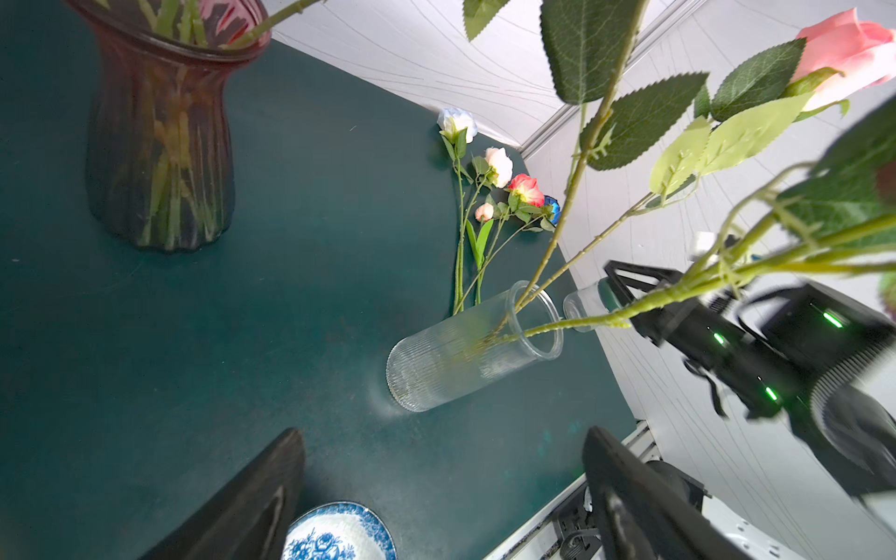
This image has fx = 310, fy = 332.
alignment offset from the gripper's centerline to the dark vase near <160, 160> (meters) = left 0.206, up 0.052
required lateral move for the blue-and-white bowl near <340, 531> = left
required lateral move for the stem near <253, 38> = left
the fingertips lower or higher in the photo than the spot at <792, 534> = higher
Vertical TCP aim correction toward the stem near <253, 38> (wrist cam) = up
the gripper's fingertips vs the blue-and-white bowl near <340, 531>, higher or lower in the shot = higher
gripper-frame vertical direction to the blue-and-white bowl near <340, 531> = down
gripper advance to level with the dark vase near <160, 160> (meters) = 0.174
